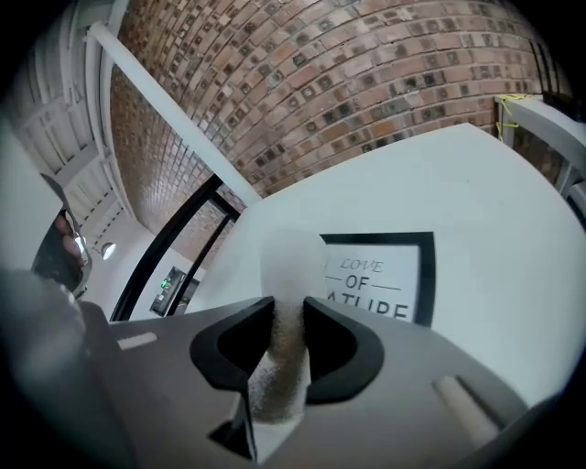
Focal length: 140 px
Question: Which object, the spot at pixel column 271, row 180 or the spot at pixel column 339, row 212, has more distance to the camera? Return JSON.
Answer: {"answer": "spot at pixel column 271, row 180"}

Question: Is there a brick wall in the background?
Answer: Yes, there is.

Question: Tell me by how much the spot at pixel column 244, row 264 is farther from the camera than the point @ column 288, row 261. Measure in mm. Roughly is fine. Return JSON.
Answer: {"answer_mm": 199}

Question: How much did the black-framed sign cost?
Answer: I can't tell its price from the photo.

Question: the depth at the spot at pixel column 287, row 128 (mm)? Roughly is fine. Return JSON.
Answer: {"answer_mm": 519}

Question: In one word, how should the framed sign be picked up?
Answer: Carefully

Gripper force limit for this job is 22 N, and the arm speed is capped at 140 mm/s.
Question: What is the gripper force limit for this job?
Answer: 22 N

Question: State how much farther from the camera the spot at pixel column 361, row 190 is than the spot at pixel column 380, row 233. Measure in mm. Roughly is fine. Return JSON.
Answer: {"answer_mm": 73}

